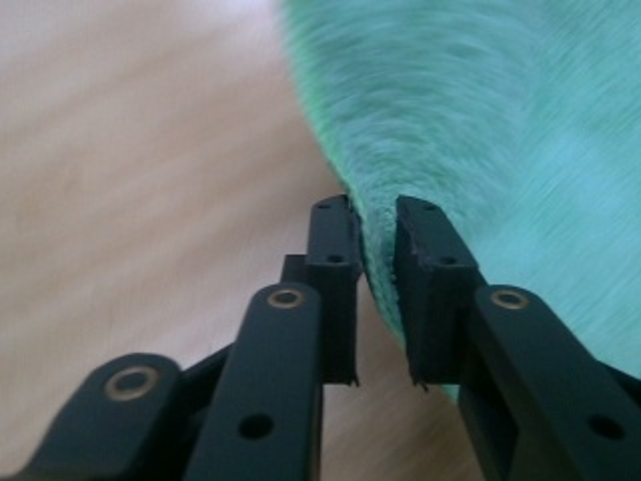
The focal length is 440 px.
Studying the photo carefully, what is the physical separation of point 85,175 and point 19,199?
0.028m

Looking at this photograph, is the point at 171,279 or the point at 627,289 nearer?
the point at 627,289

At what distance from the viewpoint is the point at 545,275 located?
14.0 centimetres

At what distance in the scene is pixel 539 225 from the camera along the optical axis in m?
0.146

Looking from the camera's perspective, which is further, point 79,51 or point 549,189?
point 79,51

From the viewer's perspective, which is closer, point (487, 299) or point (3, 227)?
point (487, 299)

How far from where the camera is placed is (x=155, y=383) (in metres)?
0.061

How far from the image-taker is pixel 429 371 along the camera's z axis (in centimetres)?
8.2

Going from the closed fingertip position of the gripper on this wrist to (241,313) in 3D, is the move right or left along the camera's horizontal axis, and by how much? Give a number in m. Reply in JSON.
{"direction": "left", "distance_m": 0.043}

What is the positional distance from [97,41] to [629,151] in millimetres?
235

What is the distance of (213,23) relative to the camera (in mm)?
205

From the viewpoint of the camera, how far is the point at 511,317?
6.8cm

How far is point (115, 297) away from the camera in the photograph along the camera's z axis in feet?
0.525

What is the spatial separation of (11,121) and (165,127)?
0.240 ft

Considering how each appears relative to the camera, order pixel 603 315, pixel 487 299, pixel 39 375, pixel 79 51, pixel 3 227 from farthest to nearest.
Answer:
1. pixel 79 51
2. pixel 3 227
3. pixel 39 375
4. pixel 603 315
5. pixel 487 299

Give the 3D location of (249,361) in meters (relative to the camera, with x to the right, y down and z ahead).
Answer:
(-0.010, 0.017, 0.061)

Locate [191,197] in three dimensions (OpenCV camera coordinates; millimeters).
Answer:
(-50, -17, 171)

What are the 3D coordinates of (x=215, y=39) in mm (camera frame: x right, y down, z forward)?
(-48, -92, 201)

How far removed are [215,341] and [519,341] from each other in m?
0.110

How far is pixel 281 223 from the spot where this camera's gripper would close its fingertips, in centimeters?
6.1

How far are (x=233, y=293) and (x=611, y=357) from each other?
4.88 inches

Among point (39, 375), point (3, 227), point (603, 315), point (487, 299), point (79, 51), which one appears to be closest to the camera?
point (487, 299)

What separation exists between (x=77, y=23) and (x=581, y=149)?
0.234 metres

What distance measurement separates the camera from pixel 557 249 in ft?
0.466

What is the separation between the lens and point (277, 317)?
0.229ft

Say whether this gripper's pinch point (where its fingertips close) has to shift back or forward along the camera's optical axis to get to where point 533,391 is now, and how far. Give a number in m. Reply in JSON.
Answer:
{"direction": "back", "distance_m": 0.058}

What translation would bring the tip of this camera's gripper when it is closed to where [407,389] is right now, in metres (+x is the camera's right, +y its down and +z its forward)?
(0.012, 0.045, 0.025)
